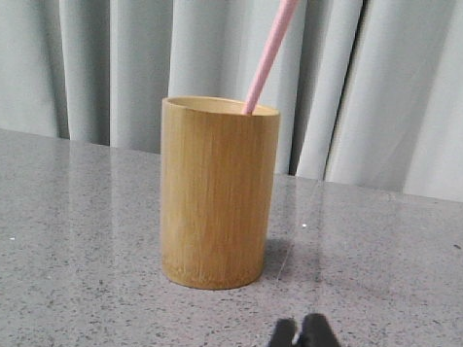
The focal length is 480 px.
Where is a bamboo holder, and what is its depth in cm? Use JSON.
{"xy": [219, 151], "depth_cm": 31.0}
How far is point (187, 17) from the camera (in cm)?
64.6
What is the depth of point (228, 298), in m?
0.34
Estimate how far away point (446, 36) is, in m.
0.65
